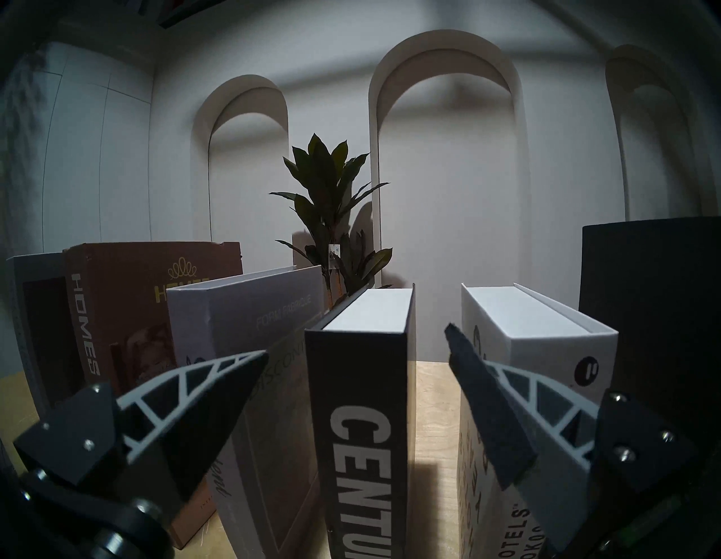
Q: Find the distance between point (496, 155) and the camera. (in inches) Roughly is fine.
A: Depth: 56 inches.
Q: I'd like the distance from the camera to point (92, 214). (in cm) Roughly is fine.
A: Point (92, 214) sits about 146 centimetres away.
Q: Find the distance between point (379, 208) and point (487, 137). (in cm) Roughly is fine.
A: That's roughly 73 centimetres.
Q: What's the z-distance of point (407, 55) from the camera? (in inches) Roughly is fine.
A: Maybe 57 inches.
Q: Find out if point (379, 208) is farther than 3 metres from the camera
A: No.
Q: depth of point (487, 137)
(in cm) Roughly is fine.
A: The depth is 143 centimetres.
